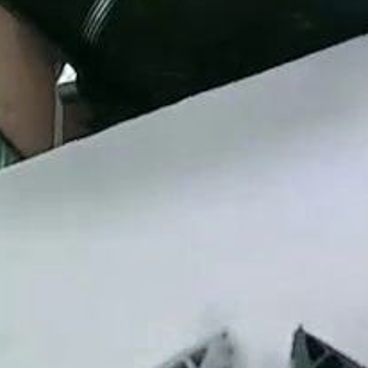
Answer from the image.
- est. distance the spot at (352,72) to the spot at (222,13) (cm): 21
- the spot at (127,125) range from camera (cm): 60
- how much farther the spot at (158,86) is than the spot at (109,265) (cm): 33
- nearer item, the spot at (159,274) vs the spot at (222,13): spot at (159,274)
- 3D distance between the spot at (159,274) and the spot at (77,358) (cm): 7
- the spot at (77,358) z-depth (cm): 47
- depth to the spot at (352,72) (cm): 54
